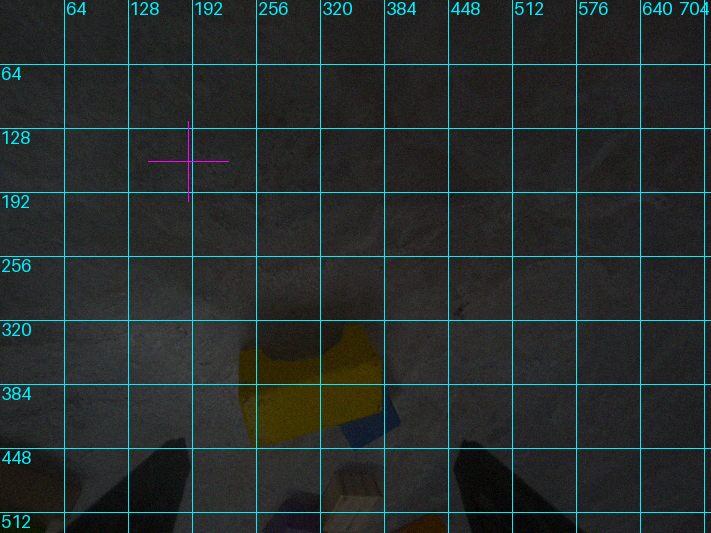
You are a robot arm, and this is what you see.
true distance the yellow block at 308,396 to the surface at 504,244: 12.0 cm
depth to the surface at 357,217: 13.0 cm
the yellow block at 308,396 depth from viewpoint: 11.7 cm
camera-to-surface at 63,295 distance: 9.9 cm
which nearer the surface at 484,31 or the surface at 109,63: the surface at 109,63
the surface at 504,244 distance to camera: 16.2 cm
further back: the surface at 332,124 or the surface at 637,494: the surface at 637,494
